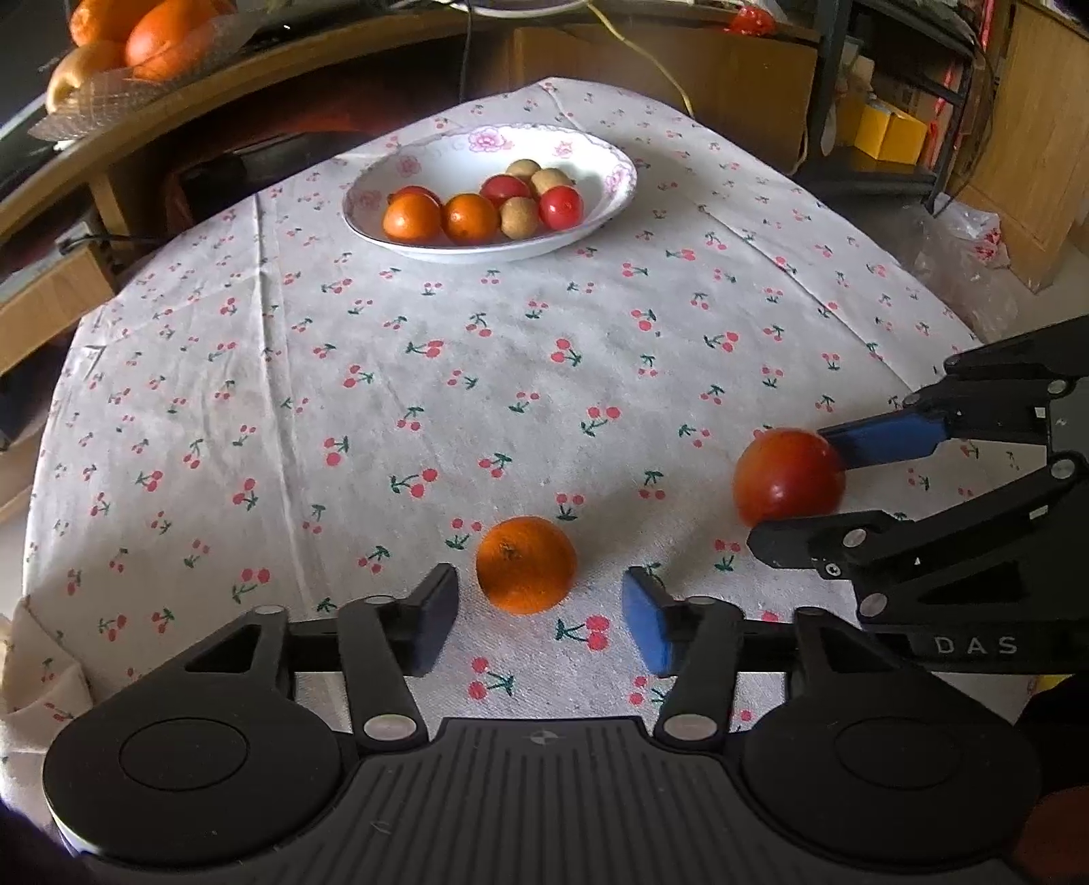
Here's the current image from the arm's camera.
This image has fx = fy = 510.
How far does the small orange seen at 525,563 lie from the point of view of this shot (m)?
0.152 metres
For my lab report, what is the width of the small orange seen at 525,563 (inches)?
1.3 inches
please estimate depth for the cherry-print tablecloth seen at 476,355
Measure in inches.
9.4 inches
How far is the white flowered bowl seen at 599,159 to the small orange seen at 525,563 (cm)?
28.5 centimetres
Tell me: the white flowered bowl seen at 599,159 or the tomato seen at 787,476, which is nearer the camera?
The tomato
